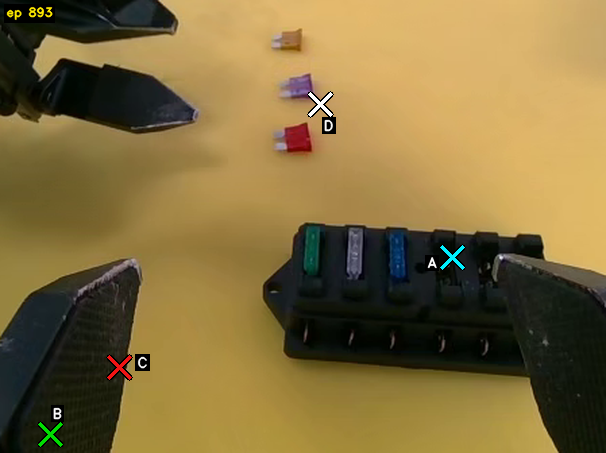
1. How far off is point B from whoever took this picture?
2.4 inches
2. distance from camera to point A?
7.8 inches
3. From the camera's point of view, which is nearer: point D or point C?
point C
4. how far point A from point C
5.5 inches
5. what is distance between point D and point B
9.7 inches
